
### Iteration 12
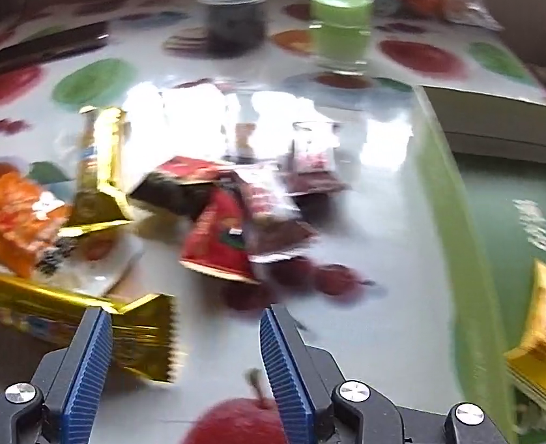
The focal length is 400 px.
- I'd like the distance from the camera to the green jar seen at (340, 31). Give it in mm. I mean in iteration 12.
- roughly 313 millimetres

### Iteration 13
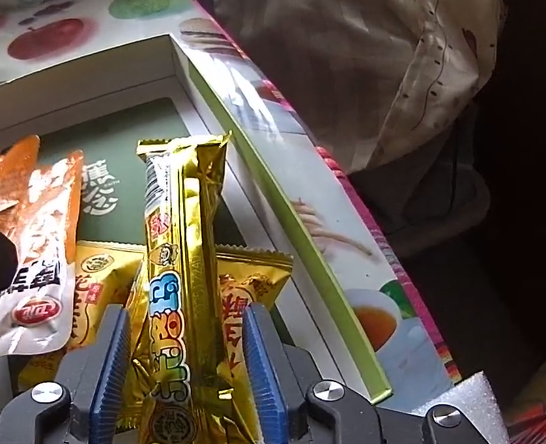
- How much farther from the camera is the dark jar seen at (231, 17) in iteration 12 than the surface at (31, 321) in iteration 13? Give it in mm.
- 226 millimetres
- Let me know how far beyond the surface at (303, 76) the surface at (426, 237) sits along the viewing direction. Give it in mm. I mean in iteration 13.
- roughly 86 millimetres

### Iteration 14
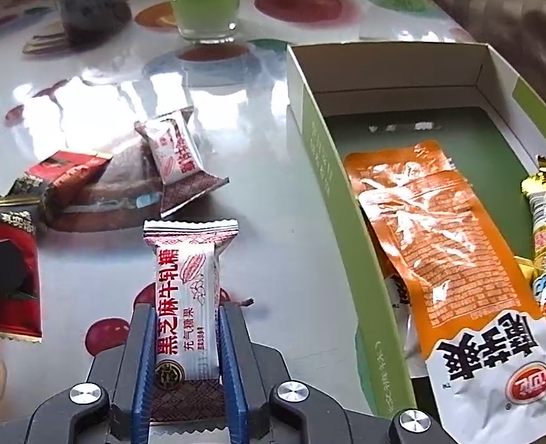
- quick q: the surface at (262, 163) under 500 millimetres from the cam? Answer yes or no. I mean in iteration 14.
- yes
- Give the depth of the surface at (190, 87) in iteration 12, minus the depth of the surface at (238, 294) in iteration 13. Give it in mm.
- 167 millimetres
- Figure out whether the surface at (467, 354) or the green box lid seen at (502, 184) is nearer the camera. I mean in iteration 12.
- the surface at (467, 354)
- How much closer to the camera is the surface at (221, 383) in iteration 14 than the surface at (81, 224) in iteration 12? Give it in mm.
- 83 millimetres
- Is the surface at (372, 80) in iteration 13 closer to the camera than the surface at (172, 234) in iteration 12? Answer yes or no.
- no
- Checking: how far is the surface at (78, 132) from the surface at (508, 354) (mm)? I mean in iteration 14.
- roughly 249 millimetres
